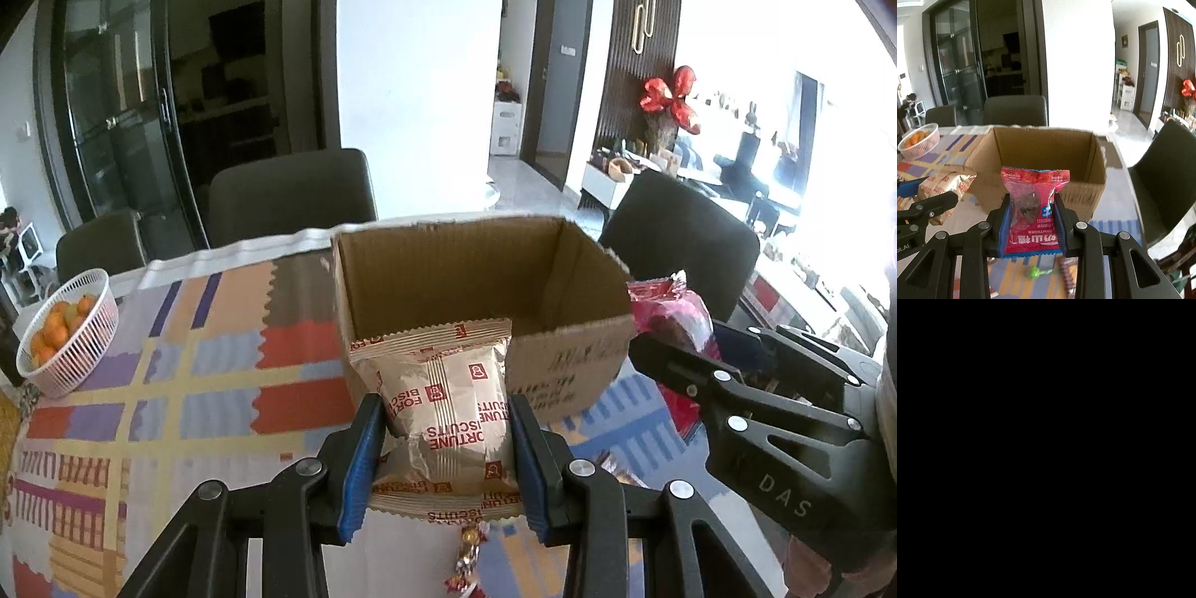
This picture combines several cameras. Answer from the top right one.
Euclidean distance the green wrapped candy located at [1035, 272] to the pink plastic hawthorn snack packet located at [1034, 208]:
19 centimeters.
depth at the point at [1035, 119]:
75 centimeters.
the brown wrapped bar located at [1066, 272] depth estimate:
19 centimeters.
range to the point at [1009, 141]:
34 centimeters.
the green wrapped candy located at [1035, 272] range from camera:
18 centimeters.
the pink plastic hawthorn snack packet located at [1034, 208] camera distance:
9 centimeters.
